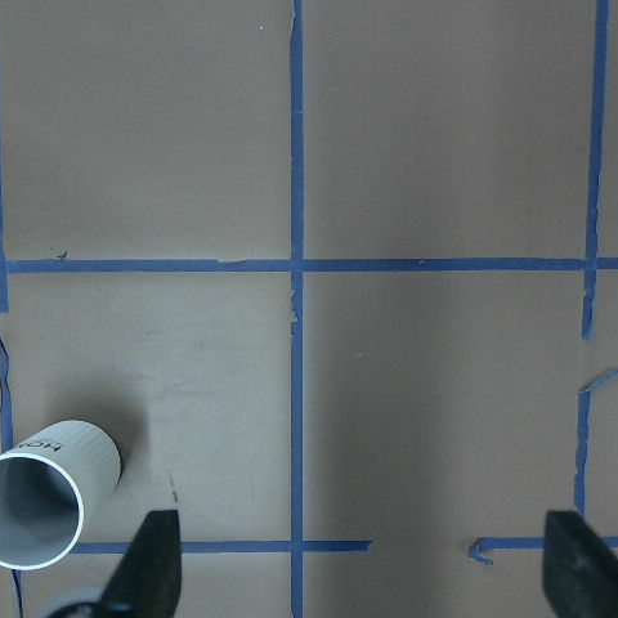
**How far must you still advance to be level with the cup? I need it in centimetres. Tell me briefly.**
28.0 centimetres or so.

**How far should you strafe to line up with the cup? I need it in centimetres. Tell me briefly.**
23.4 centimetres to the left or so.

